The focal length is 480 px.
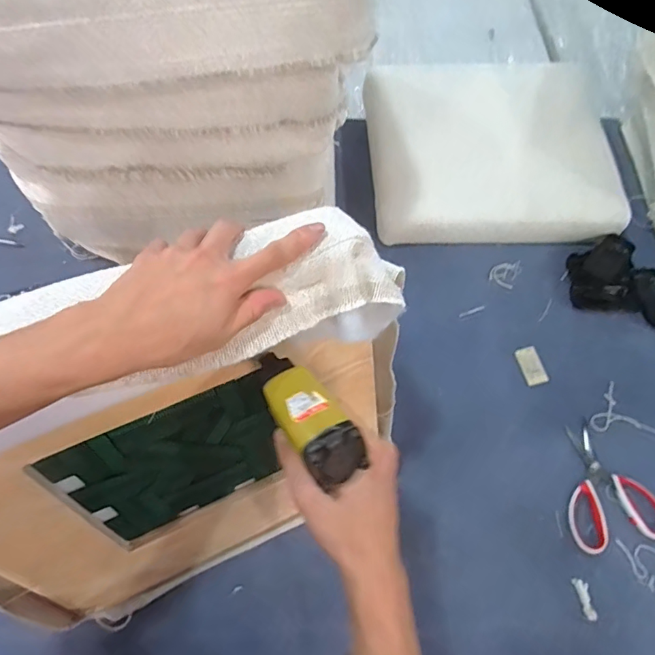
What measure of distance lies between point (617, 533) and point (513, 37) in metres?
1.370

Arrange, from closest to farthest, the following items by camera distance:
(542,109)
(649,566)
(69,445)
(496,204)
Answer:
(69,445)
(649,566)
(496,204)
(542,109)

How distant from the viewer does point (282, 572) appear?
0.656m

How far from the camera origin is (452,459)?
2.345 feet

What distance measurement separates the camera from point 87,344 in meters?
0.295

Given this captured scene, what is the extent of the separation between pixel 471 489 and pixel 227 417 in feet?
1.309

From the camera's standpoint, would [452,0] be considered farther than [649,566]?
Yes

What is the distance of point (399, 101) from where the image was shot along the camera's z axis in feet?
2.963

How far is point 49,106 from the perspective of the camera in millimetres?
577

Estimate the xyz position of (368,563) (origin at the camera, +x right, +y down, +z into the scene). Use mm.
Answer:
(30, 170, 346)

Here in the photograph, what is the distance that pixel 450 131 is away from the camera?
89.9 centimetres

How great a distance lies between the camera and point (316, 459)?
313 millimetres

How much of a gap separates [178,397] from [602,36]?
1.635 metres

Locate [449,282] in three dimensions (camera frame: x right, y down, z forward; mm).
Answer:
(218, -81, 858)

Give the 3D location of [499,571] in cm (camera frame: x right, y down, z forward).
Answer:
(23.7, 33.7, 66.3)

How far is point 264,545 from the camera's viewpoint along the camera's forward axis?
2.195 ft

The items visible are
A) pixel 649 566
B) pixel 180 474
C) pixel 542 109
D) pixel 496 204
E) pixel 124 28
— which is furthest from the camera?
pixel 542 109

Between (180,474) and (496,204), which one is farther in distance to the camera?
(496,204)

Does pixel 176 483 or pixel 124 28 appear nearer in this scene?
pixel 124 28

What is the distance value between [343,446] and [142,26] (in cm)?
43.8

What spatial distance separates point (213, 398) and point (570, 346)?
62.9cm

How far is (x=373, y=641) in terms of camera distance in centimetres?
33.3

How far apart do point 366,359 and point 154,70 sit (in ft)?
1.220
